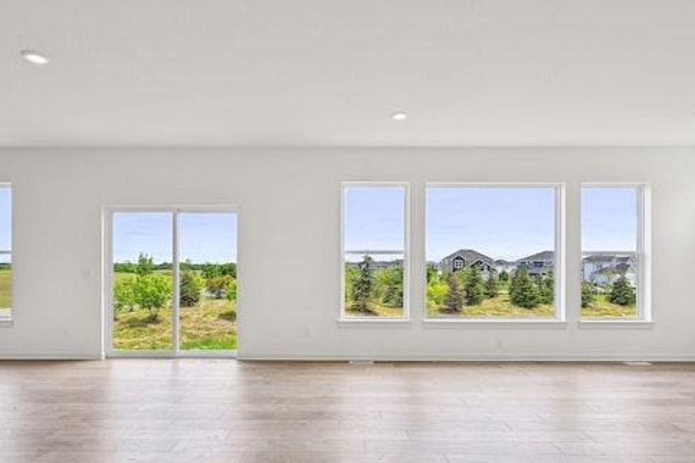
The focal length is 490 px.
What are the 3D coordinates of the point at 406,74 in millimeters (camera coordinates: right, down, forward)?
(453, -1210, 3876)

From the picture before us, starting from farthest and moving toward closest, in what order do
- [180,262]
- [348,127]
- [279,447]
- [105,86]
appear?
[180,262] → [348,127] → [105,86] → [279,447]

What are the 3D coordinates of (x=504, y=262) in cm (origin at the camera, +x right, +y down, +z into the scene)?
(204, 41, 641)

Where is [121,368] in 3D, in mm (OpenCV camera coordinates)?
(-2611, 1590, 5523)

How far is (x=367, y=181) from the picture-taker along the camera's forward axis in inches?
248

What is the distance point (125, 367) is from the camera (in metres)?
5.60

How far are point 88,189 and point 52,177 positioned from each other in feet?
1.57

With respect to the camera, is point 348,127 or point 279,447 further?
point 348,127

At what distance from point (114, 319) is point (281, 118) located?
3.52 metres

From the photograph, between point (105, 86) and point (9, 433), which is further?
point (105, 86)

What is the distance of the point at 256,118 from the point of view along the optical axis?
5.01 metres

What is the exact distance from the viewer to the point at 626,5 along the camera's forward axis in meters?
2.89

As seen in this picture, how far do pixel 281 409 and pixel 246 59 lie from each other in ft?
9.00

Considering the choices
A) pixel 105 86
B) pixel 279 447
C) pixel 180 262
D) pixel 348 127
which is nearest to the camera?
pixel 279 447

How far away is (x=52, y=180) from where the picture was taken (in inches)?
245

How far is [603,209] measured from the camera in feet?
20.9

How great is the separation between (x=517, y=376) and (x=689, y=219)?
3138 mm

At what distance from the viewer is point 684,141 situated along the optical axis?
19.7 feet

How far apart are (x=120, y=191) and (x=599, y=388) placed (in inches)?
233

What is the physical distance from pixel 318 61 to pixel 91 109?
248 cm

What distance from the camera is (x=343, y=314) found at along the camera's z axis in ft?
20.5

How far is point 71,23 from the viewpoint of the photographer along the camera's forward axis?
3.07m

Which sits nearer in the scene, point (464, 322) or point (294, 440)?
point (294, 440)
